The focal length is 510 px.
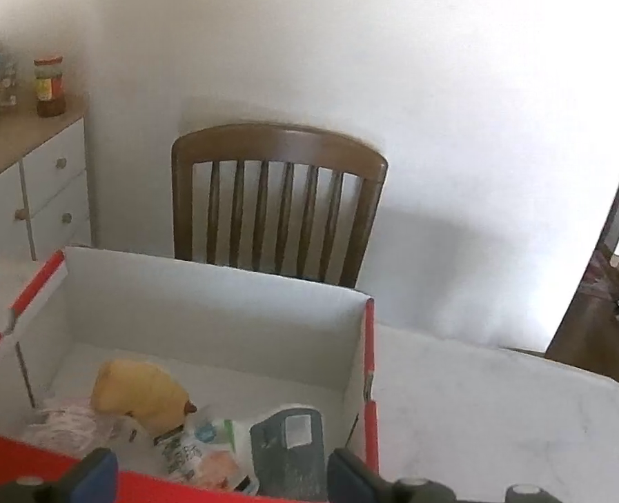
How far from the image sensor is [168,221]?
123.7 cm

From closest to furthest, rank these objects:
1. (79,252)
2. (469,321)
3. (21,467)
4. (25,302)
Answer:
(21,467) → (25,302) → (79,252) → (469,321)

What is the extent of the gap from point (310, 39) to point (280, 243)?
0.47m

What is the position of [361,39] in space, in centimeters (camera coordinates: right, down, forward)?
(12.1, -44.5, 101.3)

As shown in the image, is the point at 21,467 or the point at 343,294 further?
the point at 343,294

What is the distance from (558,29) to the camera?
3.140 feet

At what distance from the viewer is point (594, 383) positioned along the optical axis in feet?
1.81

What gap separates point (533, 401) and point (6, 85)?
1.22m

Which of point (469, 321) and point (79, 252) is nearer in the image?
point (79, 252)

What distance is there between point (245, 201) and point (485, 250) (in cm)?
59.5

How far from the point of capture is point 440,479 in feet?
1.31

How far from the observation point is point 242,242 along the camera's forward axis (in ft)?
3.89

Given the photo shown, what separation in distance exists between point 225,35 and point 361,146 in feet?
1.21

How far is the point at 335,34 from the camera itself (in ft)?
3.32

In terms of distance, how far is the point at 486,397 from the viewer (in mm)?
502

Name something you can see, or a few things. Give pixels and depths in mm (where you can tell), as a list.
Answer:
- snack pouch (209, 454): 352 mm
- clear wrapped packet (67, 423)
- yellow plush toy (136, 393): 338 mm
- brown wooden chair (278, 199): 1153 mm
- white sideboard (16, 199): 836 mm
- dark grey pack (292, 454): 333 mm

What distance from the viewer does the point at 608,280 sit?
2.55 metres

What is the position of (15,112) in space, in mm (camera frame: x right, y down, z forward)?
(-666, -356, 1039)
